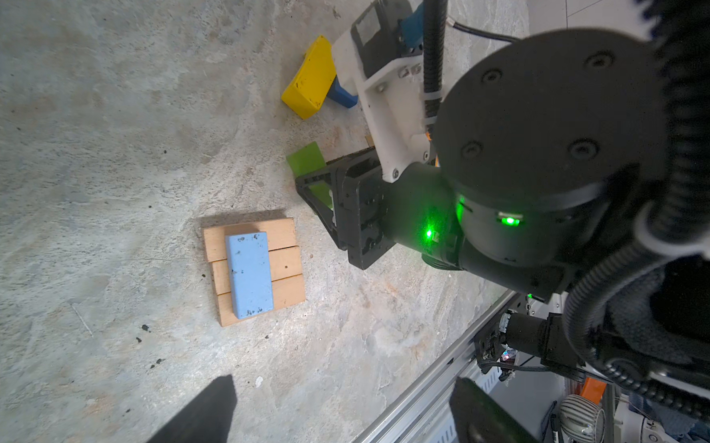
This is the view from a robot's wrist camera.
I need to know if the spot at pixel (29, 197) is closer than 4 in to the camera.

No

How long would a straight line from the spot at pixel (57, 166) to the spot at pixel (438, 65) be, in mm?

Approximately 232 mm.

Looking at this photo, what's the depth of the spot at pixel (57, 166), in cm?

The spot at pixel (57, 166) sits about 16.0 cm away.

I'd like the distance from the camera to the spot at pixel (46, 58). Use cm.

Close to 15.9 cm.

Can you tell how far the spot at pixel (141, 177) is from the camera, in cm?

Estimated at 18.6 cm.

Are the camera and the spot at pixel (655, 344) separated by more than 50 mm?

Yes

